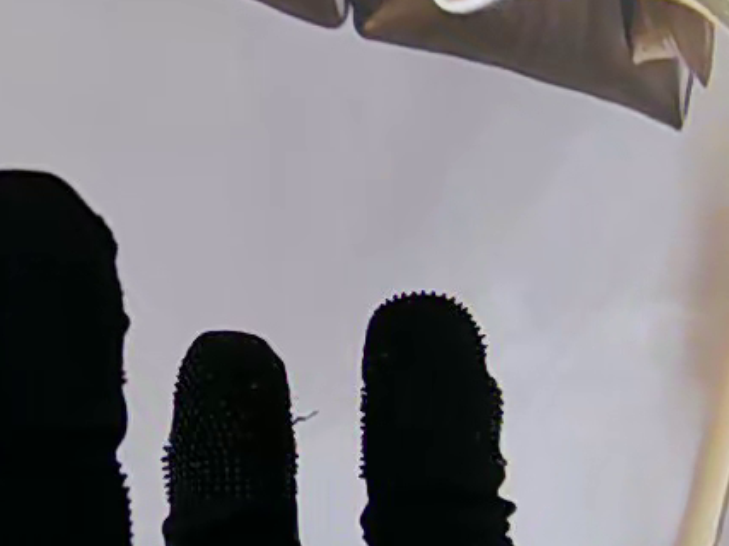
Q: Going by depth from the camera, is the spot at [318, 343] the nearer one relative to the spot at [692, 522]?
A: Yes
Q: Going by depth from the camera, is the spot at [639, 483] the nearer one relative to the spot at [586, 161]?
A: No
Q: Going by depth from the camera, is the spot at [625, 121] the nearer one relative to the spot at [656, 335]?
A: Yes
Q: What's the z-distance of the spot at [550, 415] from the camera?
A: 73.1 centimetres
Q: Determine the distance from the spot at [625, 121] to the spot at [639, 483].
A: 35.4 centimetres
